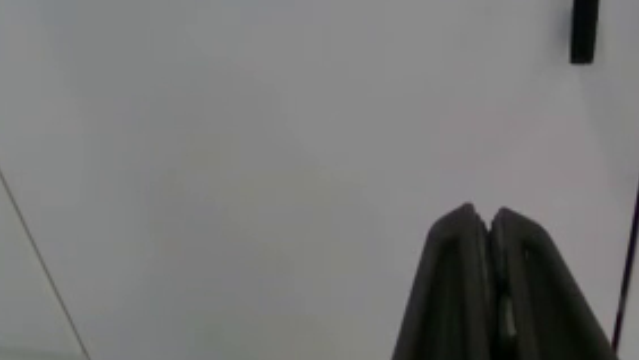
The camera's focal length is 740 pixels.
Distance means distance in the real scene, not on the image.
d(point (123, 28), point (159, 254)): 156 mm
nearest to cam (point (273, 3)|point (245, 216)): point (273, 3)
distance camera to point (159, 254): 500 mm
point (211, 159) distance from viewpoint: 441 mm
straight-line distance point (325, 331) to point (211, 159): 142 mm
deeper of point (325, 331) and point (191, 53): point (325, 331)
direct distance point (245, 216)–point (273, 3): 138 mm
